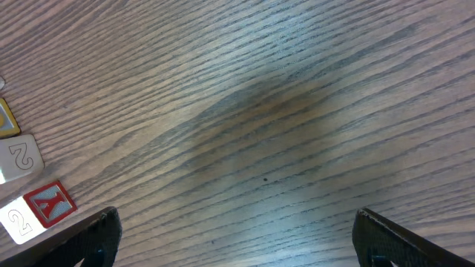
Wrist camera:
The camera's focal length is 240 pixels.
Query: distance left right from fingers to the red-bordered block? I need it in cm. A rough figure will do. Say it as you would aloud.
Result: left: fourteen centimetres
Query: How far forward is the red-bordered block, measured from the fingertips along where the gripper points? I need it in cm. A rough figure will do. Say it as you would aloud.
Result: seven centimetres
